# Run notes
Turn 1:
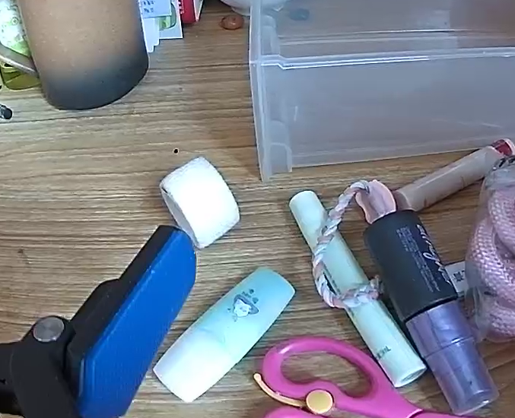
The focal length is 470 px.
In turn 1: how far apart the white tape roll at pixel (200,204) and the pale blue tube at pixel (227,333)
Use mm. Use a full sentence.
Taking depth into account, the white tape roll at pixel (200,204) and the pale blue tube at pixel (227,333) are 59 millimetres apart.
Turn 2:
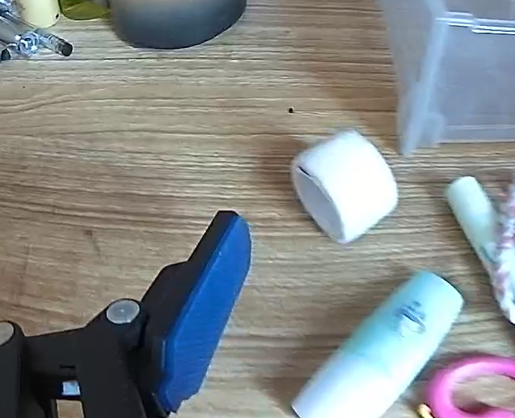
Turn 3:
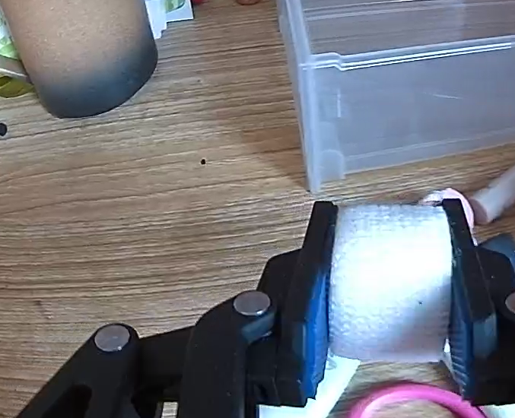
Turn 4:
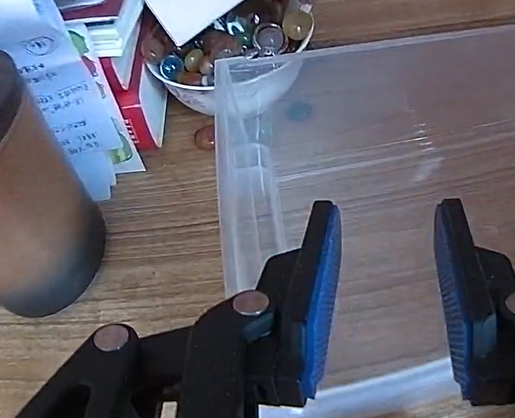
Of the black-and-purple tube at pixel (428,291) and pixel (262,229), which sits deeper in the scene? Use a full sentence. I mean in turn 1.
As for the black-and-purple tube at pixel (428,291) and pixel (262,229), the farther away is pixel (262,229).
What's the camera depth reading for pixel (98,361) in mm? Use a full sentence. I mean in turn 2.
Seen from the camera, pixel (98,361) lies at a depth of 76 millimetres.
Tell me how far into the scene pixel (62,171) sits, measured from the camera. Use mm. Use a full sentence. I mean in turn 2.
The depth of pixel (62,171) is 216 millimetres.
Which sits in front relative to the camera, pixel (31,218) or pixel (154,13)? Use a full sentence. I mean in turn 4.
Of pixel (154,13) and pixel (31,218), the one nearer the lens is pixel (31,218).
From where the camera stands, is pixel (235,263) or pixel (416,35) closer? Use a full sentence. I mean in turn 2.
Of pixel (235,263) and pixel (416,35), the one in front from the camera's view is pixel (235,263).
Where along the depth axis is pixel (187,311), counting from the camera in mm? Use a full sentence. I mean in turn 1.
Seen from the camera, pixel (187,311) lies at a depth of 215 millimetres.
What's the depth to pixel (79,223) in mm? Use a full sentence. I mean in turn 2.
Pixel (79,223) appears at a camera distance of 200 millimetres.
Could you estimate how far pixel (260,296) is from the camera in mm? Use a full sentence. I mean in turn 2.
Along the camera's viewing axis, pixel (260,296) is 177 millimetres out.
